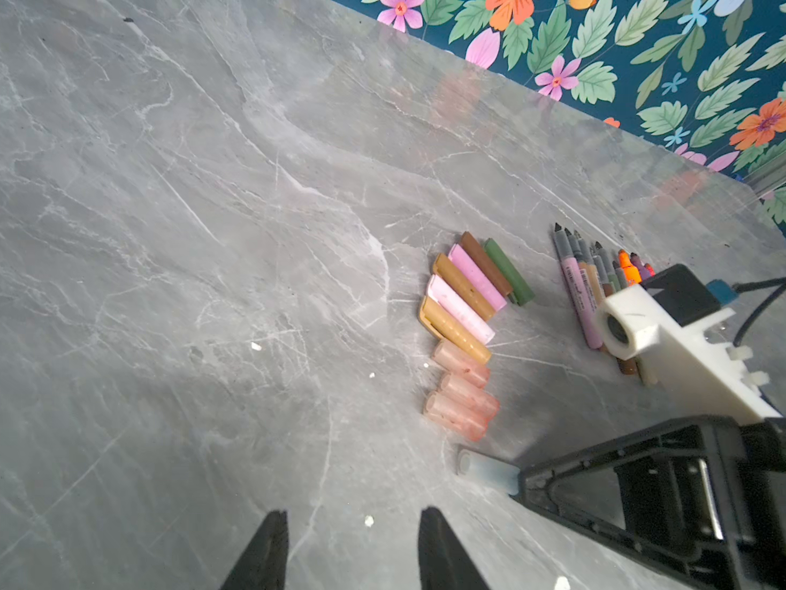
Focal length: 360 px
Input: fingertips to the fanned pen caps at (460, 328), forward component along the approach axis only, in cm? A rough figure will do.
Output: 15 centimetres.
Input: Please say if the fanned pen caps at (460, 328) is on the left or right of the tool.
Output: Right.
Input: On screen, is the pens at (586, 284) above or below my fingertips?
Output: Above.
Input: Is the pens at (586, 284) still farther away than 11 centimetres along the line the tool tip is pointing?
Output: Yes.
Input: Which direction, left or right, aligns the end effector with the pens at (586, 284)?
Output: Right.
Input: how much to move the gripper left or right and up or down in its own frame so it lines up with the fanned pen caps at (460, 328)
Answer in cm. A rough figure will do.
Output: Right by 7 centimetres and down by 2 centimetres.
